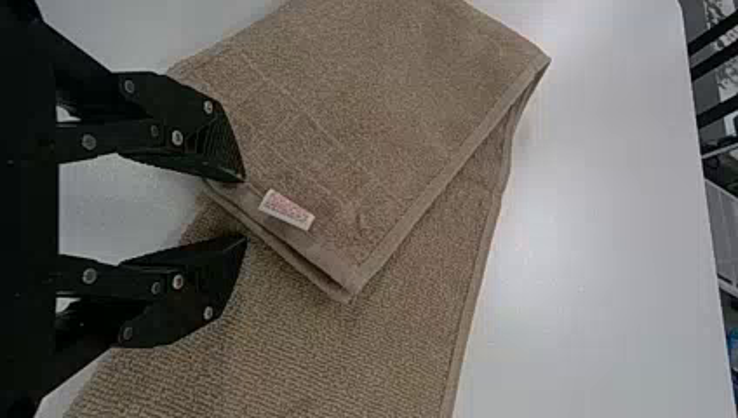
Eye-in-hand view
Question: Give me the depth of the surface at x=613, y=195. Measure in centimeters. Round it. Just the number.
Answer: 34

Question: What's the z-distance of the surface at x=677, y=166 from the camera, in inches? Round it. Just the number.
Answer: 15

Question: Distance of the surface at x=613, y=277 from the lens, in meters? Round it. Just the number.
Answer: 0.30

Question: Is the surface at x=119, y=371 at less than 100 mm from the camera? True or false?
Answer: False.

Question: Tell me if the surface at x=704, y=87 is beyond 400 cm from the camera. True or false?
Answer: False.

